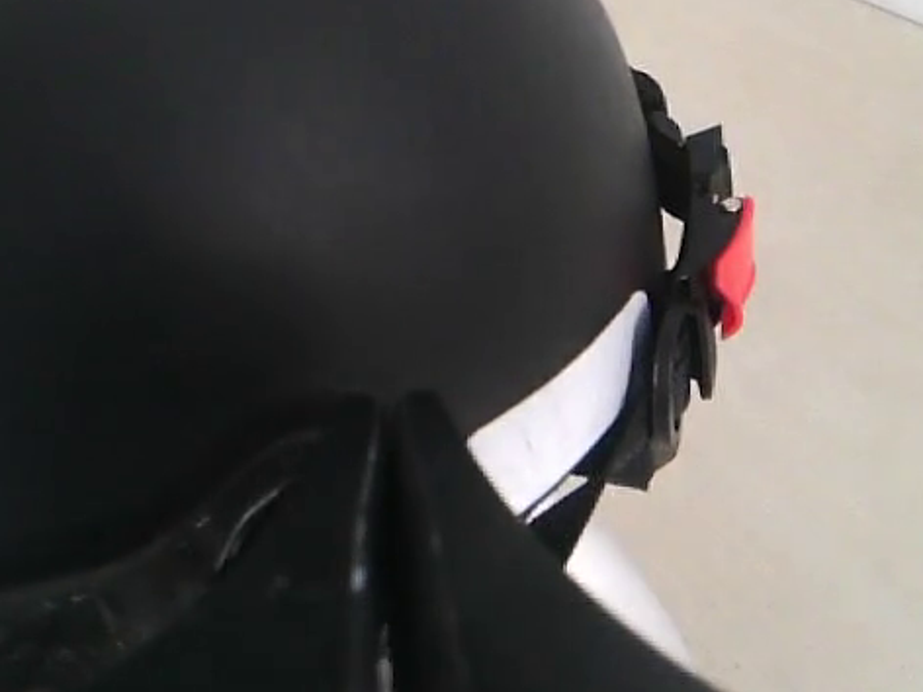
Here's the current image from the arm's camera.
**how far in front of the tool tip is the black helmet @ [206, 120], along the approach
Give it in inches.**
0.6 inches

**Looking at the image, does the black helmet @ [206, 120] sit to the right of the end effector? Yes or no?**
No

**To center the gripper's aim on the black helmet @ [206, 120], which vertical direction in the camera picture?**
Up

